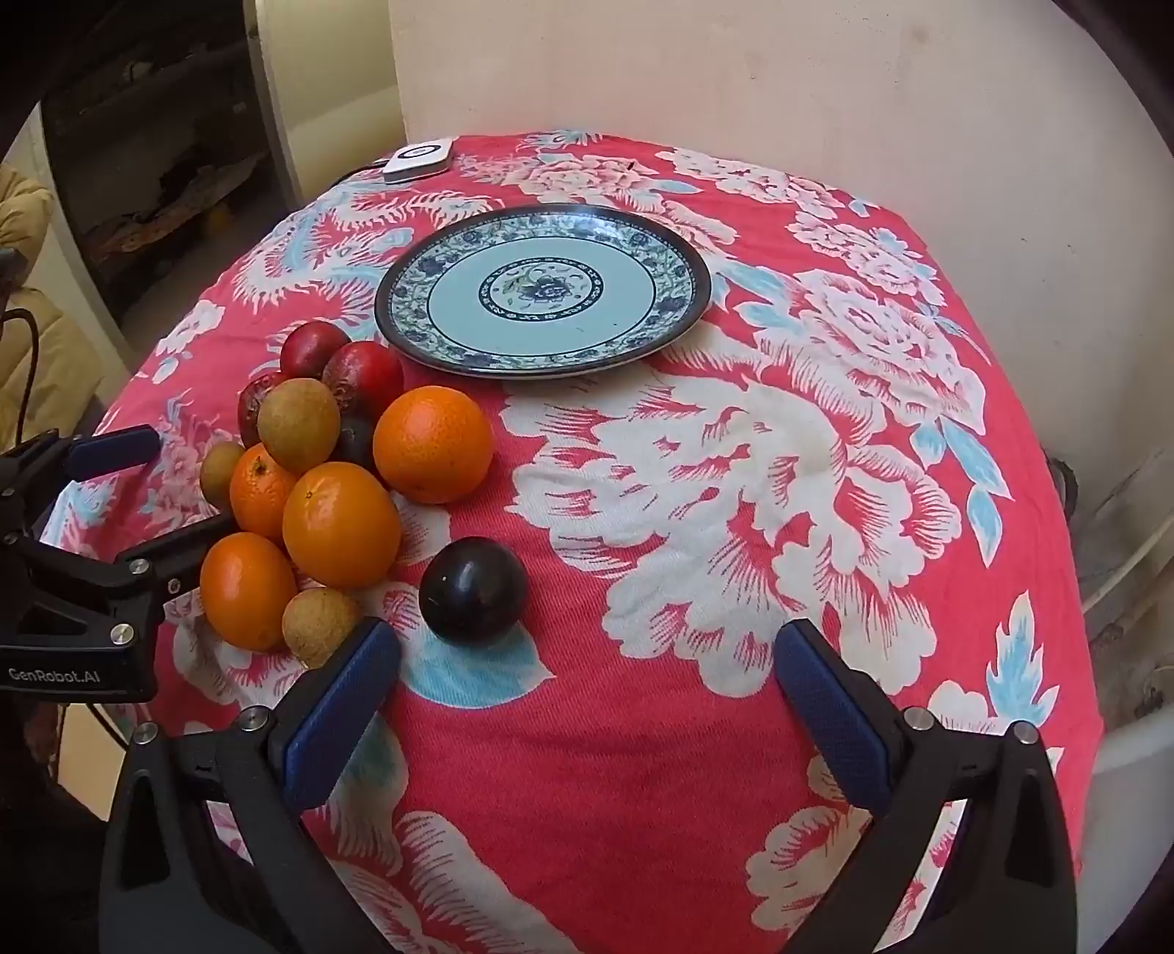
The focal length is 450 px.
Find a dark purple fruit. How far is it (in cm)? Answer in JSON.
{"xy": [475, 584], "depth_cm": 9.8}
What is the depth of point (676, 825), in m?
0.09
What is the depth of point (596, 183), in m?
0.28
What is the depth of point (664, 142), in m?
0.34
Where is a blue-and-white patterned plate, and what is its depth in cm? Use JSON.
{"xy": [527, 289], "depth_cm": 18.9}
